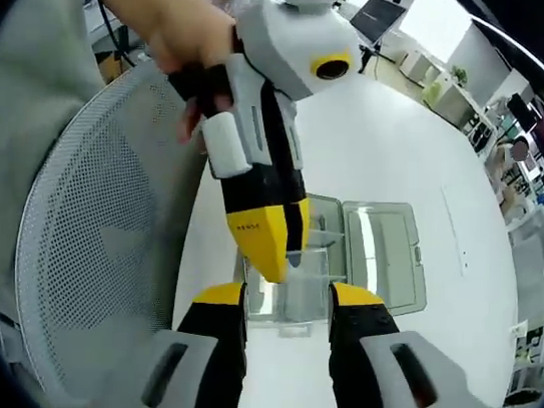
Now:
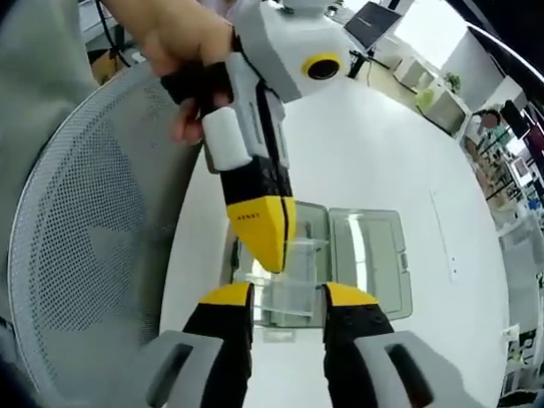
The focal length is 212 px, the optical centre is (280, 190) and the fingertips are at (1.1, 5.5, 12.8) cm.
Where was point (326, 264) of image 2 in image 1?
[341, 256]
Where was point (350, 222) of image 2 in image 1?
[360, 216]
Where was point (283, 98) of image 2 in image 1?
[293, 97]
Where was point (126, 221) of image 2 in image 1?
[137, 219]
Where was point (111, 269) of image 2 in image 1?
[122, 266]
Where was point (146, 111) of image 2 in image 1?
[153, 109]
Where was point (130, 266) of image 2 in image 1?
[142, 264]
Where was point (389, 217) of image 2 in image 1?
[402, 209]
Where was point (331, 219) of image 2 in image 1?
[345, 212]
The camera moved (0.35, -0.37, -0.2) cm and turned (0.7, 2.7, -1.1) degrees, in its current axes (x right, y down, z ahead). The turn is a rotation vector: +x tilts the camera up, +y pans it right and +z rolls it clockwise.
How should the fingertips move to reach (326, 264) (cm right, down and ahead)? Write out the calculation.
In image 1: (341, 256)
Lens distortion: small
With the camera's turn undone = (341, 256) rotated by (-0.7, -2.7, 1.1) degrees = (329, 259)
Parallax in y = 259 - 264 = -5 px, too small to triangulate
Depth ≈ 25.1 cm
Right of the camera ≈ 5.7 cm
Down from the camera ≈ 9.3 cm
Offset = (right, down, depth) - fingertips = (5.7, 9.3, 25.1) - (1.1, 5.5, 12.8) = (4.6, 3.8, 12.3) cm
Would closing now pinch that exact spot? no
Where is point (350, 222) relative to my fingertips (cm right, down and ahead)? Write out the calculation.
In image 1: (360, 216)
Lens distortion: small
With the camera's turn undone = (360, 216) rotated by (-0.7, -2.7, 1.1) degrees = (348, 220)
Parallax in x = 348 - 350 = -2 px, too small to triangulate
Depth ≈ 29.2 cm
Right of the camera ≈ 10.1 cm
Down from the camera ≈ 4.6 cm
Offset = (right, down, depth) - fingertips = (10.1, 4.6, 29.2) - (1.1, 5.5, 12.8) = (9.0, -0.9, 16.4) cm
Would closing now pinch that exact spot? no
